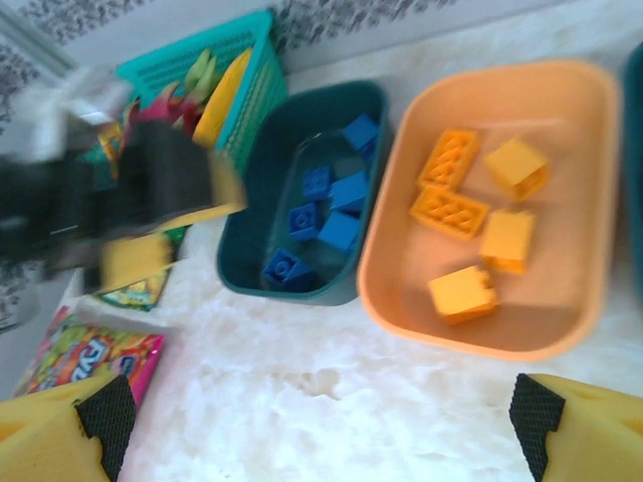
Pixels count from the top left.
Say the depth of the point at <234, 53>. Reply in plain English.
It's about 55.9cm away.
Give me the depth of the point at <436, 287>. Reply in plain English.
Around 31.7cm.
Camera-to-point at <3, 102> range? Reply in plain English.
The point at <3, 102> sits about 62.5cm away.
Report the depth value at the point at <222, 132>. Reply in plain English.
42.8cm from the camera.
